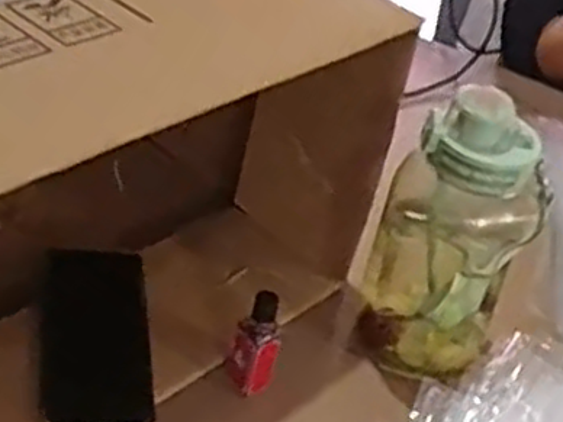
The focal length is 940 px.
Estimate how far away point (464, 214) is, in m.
0.65
